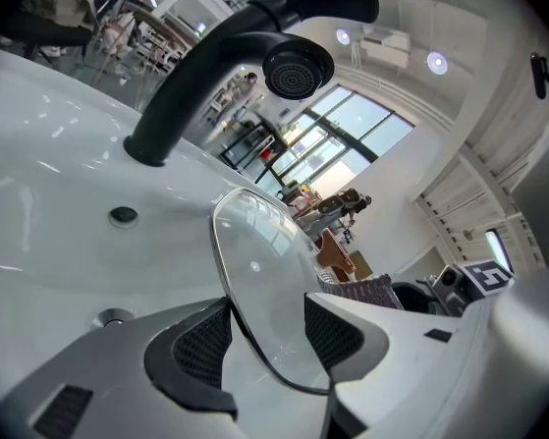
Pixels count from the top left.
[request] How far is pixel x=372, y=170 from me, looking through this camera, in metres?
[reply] Roughly 3.3 metres
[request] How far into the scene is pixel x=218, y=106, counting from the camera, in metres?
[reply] Roughly 2.2 metres
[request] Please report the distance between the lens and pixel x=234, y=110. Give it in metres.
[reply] Roughly 2.9 metres
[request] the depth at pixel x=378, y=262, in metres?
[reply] Roughly 2.9 metres
